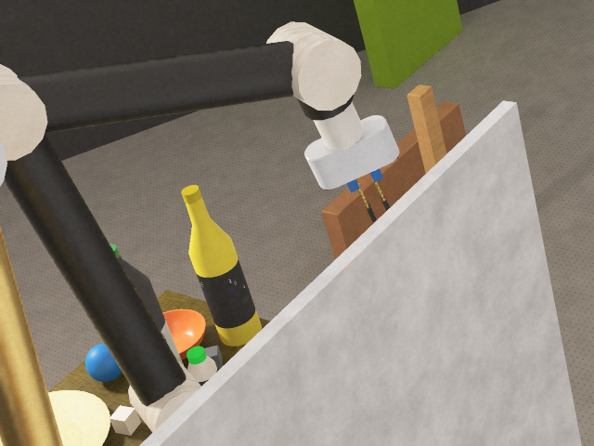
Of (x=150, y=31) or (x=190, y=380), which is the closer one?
(x=190, y=380)

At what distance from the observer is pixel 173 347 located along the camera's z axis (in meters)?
2.053

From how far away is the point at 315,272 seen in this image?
11.918ft

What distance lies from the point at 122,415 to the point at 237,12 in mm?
2750

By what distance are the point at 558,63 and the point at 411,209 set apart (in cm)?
299.1

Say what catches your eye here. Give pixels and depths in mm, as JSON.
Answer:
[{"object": "bottle", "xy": [220, 274], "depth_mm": 2118}, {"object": "ball", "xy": [101, 364], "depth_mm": 2166}]

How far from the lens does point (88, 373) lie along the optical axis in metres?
2.191

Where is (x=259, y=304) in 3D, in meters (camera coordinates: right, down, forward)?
(-0.106, 0.229, 3.573)

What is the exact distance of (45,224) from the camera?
169.0 centimetres

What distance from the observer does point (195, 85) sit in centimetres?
169.7

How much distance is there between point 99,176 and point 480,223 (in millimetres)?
3068

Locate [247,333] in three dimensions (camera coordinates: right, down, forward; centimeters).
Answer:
(-8.6, 19.0, 218.8)

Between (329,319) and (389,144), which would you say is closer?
(329,319)

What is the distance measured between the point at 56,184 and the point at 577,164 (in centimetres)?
237.7

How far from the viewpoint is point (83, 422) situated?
6.954 feet

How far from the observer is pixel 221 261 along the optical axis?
2108 mm

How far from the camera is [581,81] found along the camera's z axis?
4.161m
